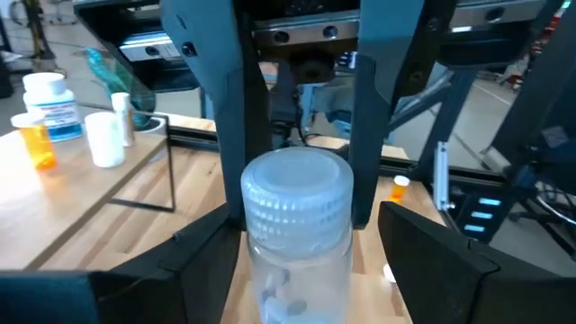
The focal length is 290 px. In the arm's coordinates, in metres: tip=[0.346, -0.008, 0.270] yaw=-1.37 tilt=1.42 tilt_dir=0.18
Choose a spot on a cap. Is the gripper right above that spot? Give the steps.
Cap: at (297, 207)
Spot straight below the gripper: (316, 215)
Offset right in the image ≈ -0.009 m
Offset up in the image ≈ -0.020 m, after correcting for the viewing angle (in raw pixels, the point is above the landing spot)
Image right, in the arm's axes = (cos(yaw), sin(yaw)) = (cos(-1.37), sin(-1.37)) = (0.199, -0.980)
Image up, in the arm's axes = (-sin(yaw), cos(yaw)) = (0.980, 0.199)
Move = offset right × image right + offset up × image up = -0.009 × (0.199, -0.980) + (-0.020) × (0.980, 0.199) = (-0.021, 0.005) m
Goal = tip + move = (0.346, -0.008) + (-0.021, 0.005) = (0.325, -0.003) m
Distance to move = √((-0.021)² + 0.005²) = 0.022 m
Lined up (within 0.02 m)? 0.022 ≥ 0.02, so no
